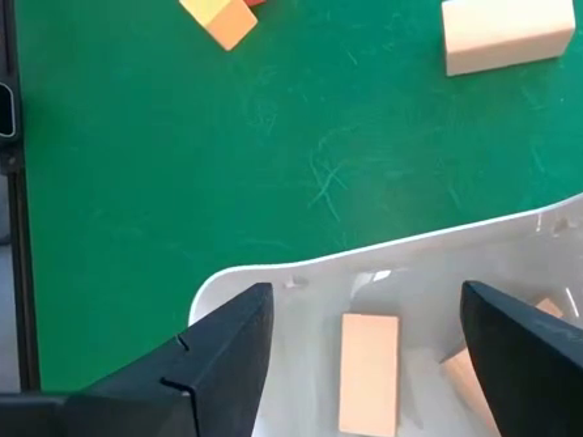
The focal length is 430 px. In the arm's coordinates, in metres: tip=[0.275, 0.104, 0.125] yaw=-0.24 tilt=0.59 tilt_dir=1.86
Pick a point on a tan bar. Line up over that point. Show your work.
Tan bar: pixel (369, 373)
Spot straight below the gripper: (434, 299)
Gap right in the picture ≈ -0.033 m
Gap up in the picture ≈ -0.038 m
Picture right, in the arm's axes = (cos(yaw), sin(yaw)) = (cos(-0.24), sin(-0.24)) = (0.971, -0.238)
Picture up, in the arm's axes = (-sin(yaw), cos(yaw)) = (0.238, 0.971)
Move = gap right × picture right + gap up × picture up = -0.033 × (0.971, -0.238) + (-0.038) × (0.238, 0.971) = (-0.041, -0.029) m
New position = tip + move = (0.275, 0.104) + (-0.041, -0.029) = (0.234, 0.075) m
Length of the move = √((-0.041)² + (-0.029)²) = 0.050 m
Lined up before moving (within 0.02 m)? 0.050 ≥ 0.02, so no
